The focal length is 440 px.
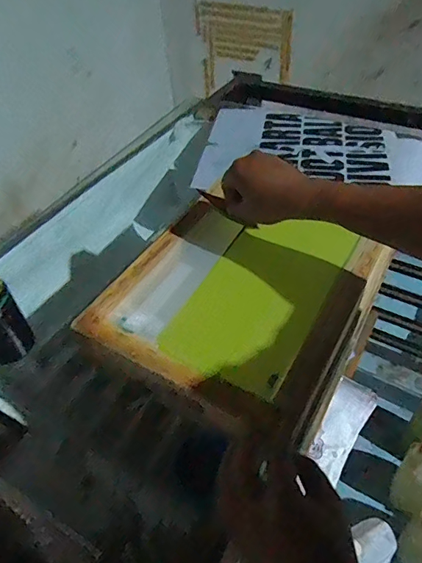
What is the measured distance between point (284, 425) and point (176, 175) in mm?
681

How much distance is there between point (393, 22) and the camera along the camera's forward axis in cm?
159.9

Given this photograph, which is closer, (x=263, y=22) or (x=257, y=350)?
(x=257, y=350)

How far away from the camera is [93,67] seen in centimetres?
194.4

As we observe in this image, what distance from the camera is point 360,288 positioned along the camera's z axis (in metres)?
0.477

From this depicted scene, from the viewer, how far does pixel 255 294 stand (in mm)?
496

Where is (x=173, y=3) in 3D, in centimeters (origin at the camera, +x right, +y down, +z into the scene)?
(-16.9, -127.0, 201.1)

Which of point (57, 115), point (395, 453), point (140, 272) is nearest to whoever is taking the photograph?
point (140, 272)

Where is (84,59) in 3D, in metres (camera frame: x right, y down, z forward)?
(-0.549, -0.965, 1.919)

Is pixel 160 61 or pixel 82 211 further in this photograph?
pixel 160 61

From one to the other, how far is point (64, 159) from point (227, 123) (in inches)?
47.15

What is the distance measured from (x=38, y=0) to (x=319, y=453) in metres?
1.995

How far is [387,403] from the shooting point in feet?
4.866

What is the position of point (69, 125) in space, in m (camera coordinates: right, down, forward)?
(-0.598, -0.660, 1.863)

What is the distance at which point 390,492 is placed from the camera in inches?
50.87

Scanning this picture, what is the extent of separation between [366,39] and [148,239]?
1.365 m

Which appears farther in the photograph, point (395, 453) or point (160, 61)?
point (160, 61)

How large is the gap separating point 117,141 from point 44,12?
0.575 m

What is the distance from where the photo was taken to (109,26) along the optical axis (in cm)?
197.6

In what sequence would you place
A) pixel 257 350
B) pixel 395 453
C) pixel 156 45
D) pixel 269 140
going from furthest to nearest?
pixel 156 45 → pixel 395 453 → pixel 269 140 → pixel 257 350

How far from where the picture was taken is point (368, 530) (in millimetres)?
1042

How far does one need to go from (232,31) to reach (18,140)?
104.6 centimetres

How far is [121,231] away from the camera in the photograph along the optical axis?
866mm
